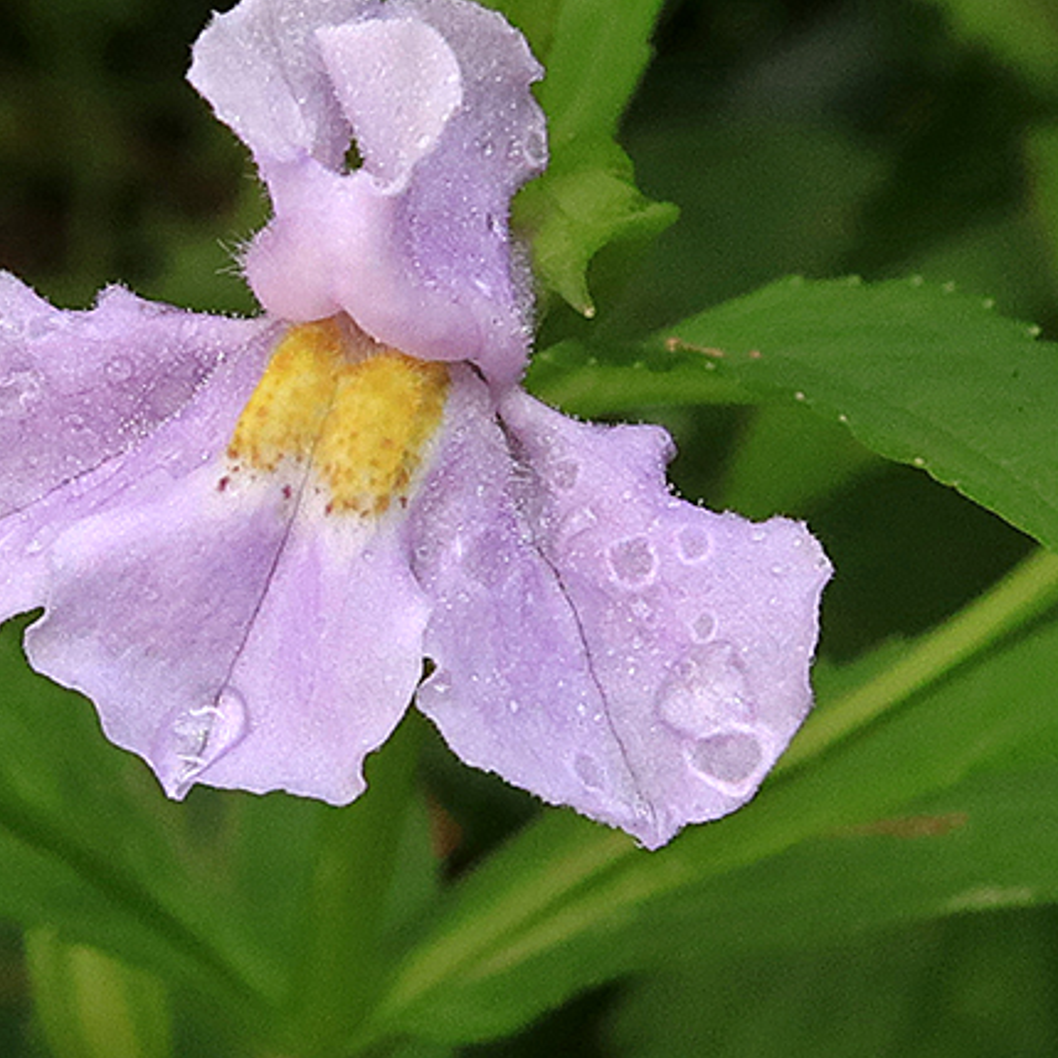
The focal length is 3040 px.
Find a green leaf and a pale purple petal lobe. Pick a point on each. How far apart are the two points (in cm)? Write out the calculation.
Green leaf: pixel (955, 418), depth ≈ 7.2 cm
Pale purple petal lobe: pixel (610, 622), depth ≈ 7.3 cm
Offset across the image ≈ 0.9 cm
Depth offset = 7.3 − 7.2 = 0.1 cm
Straight-line distance = √(offset across the image² + depth offset²) = √(0.9² + 0.1²) = 0.9 cm
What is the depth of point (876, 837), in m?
0.092
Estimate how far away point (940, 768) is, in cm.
8.9
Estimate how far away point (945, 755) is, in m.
0.090
